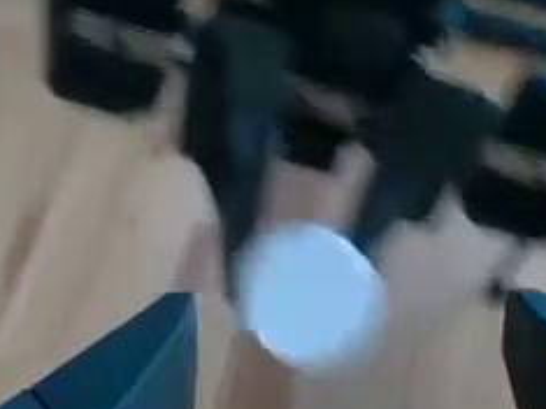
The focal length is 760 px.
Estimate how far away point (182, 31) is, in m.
0.250
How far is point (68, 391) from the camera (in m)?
0.073
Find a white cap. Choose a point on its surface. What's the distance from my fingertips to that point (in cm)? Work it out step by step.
Where the fingertips would meet: pixel (363, 318), depth ≈ 10.9 cm
White cap: pixel (310, 305), depth ≈ 17.6 cm
Ahead = object depth - fingertip depth = 17.6 - 10.9 = 6.7 cm
Right of the fingertips ≈ -0.6 cm
Down from the fingertips ≈ 0.8 cm
Straight-line distance = sqrt(ahead^2 + right^2 + down^2) = sqrt(6.7^2 + (-0.6)^2 + 0.8^2) = 6.8 cm
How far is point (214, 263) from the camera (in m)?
0.475
